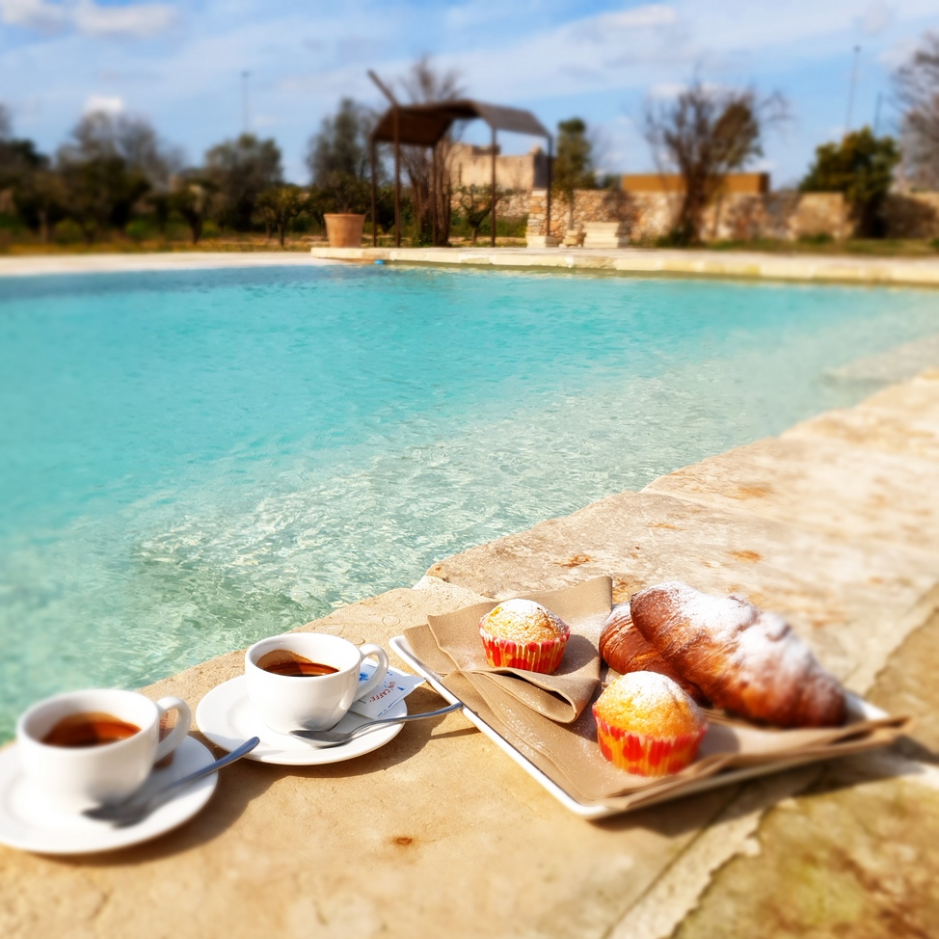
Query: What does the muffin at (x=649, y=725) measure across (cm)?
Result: 5.9 centimeters
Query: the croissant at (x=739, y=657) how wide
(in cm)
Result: 6.1 centimeters
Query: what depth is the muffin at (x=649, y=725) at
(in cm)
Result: 64.6 centimeters
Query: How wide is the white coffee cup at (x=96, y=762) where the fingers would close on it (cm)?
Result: 5.5 centimeters
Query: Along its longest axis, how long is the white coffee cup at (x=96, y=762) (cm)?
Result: 8.3 centimeters
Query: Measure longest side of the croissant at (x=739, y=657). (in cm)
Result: 13.8 centimeters
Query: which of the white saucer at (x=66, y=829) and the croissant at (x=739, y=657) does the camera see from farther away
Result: The croissant
